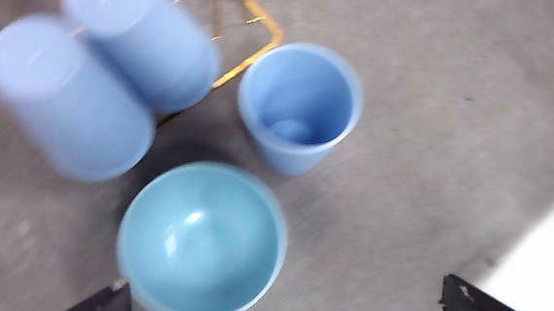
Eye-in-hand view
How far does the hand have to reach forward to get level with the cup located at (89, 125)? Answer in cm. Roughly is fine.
approximately 18 cm

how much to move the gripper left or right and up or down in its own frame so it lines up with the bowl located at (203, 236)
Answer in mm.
left by 73 mm, then down by 103 mm

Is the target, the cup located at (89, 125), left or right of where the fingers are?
left

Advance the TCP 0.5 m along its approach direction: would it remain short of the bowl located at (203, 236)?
nope

